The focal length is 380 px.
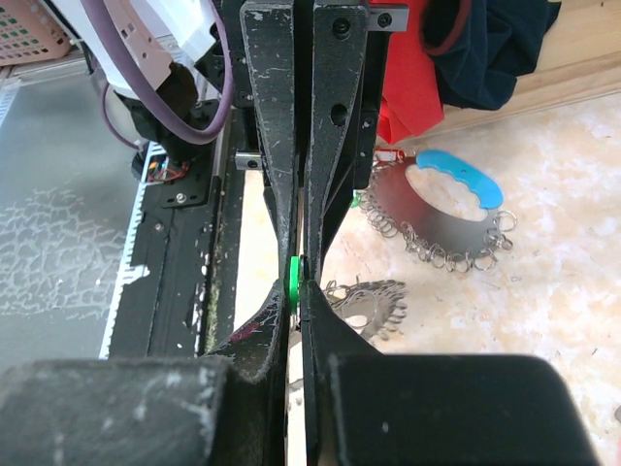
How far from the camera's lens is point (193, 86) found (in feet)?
1.577

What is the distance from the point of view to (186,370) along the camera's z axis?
0.035 metres

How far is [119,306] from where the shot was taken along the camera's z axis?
47.9 cm

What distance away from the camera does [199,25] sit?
26.4 centimetres

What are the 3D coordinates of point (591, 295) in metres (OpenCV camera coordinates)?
(0.276, 0.058, 0.370)

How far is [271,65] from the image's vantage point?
155 mm

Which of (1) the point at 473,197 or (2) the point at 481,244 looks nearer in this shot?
(2) the point at 481,244

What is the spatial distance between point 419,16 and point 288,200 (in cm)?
23.8

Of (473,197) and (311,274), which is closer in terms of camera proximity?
(311,274)

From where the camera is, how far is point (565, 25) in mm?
523

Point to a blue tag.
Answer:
[461, 177]

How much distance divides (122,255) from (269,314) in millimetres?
471

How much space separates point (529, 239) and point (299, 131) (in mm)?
344

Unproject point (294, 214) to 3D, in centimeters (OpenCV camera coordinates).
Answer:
(-0.7, -0.9, 16.4)

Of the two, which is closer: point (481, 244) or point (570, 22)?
point (481, 244)

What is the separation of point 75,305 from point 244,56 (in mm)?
461

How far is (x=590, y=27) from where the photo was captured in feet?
1.679

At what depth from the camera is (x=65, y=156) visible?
25.19 inches
